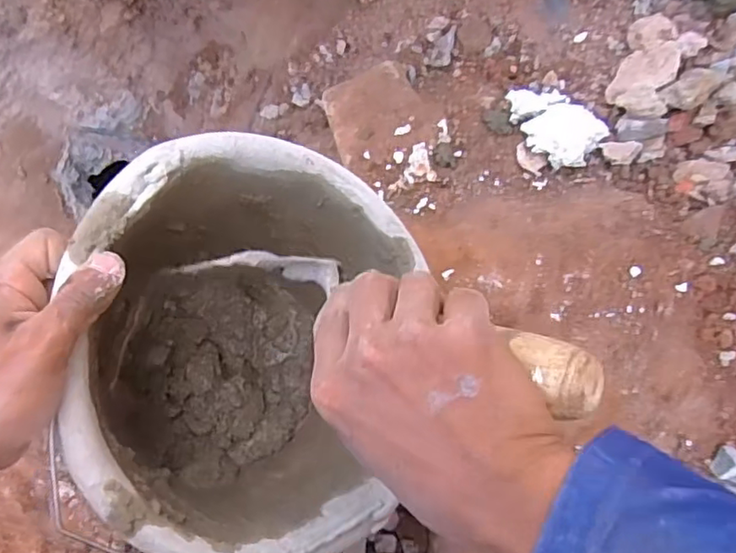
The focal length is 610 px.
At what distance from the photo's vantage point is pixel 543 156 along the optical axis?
597 mm

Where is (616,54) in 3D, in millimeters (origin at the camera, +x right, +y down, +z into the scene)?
(222, -202, 596)

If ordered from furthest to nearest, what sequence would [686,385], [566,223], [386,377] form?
1. [566,223]
2. [686,385]
3. [386,377]

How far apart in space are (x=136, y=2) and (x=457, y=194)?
0.55 meters

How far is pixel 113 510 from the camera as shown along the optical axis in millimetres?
297

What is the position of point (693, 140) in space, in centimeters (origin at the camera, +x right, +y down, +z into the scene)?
(27.5, -11.6, 56.8)

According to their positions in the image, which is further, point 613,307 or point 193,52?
point 193,52

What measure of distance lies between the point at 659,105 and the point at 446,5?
0.886ft

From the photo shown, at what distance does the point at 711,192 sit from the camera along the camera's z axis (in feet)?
1.77

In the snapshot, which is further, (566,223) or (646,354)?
(566,223)

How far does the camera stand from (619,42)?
23.44 inches

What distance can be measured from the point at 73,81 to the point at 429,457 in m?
0.92

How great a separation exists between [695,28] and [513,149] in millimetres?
174

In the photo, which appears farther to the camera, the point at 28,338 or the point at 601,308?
the point at 601,308

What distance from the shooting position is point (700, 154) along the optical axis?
568 millimetres

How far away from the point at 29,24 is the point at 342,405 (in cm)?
81.7

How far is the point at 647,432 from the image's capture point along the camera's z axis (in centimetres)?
49.4

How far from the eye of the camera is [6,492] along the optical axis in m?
0.52

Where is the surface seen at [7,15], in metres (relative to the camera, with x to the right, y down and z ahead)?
(-0.488, -0.351, 0.767)

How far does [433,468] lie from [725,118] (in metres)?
0.47

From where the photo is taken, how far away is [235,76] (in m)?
0.93

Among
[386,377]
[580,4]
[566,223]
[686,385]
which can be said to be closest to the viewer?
[386,377]

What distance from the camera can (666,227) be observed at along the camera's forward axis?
0.53 meters
